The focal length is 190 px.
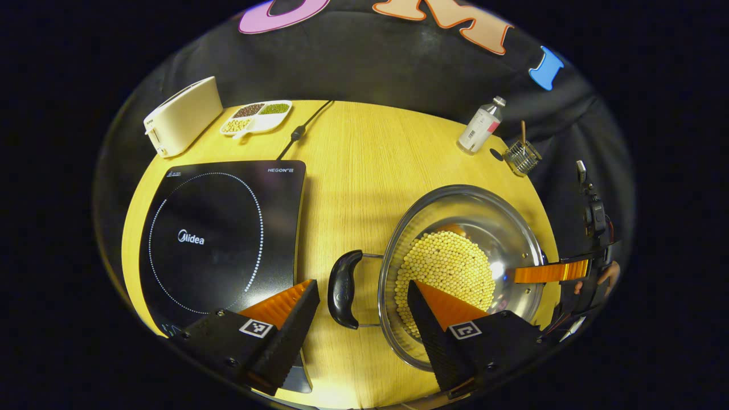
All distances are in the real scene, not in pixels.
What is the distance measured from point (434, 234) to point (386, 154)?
0.180 m

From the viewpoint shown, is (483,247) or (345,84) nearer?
(483,247)

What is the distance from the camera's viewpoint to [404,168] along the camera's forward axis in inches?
11.85

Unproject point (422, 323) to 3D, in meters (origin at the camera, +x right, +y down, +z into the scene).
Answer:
(0.038, 0.089, 0.097)

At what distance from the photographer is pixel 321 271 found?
0.644 feet

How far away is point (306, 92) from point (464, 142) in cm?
41.2

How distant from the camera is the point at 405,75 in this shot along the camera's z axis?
32.3 cm

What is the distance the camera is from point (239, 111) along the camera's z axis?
0.295 metres

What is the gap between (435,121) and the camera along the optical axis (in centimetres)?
41.0

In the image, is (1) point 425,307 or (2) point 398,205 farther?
(2) point 398,205

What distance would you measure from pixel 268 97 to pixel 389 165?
1.295 feet

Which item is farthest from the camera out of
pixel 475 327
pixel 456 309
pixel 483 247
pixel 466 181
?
pixel 466 181

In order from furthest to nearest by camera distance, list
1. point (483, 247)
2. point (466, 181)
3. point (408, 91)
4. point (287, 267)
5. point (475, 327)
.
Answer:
point (408, 91), point (466, 181), point (483, 247), point (287, 267), point (475, 327)

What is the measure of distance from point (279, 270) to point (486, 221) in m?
0.272

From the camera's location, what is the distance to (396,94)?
382 mm

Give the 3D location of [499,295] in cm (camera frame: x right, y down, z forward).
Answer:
(20.2, 14.9, 19.0)

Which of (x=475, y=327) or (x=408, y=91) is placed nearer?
(x=475, y=327)

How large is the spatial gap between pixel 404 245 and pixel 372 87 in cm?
42.5

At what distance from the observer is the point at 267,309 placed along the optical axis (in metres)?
0.086

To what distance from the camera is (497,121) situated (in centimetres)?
27.6

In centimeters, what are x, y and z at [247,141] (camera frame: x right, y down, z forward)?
(-22.9, -14.6, 27.2)

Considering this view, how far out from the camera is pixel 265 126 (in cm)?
28.4

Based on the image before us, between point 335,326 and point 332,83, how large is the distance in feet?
1.746
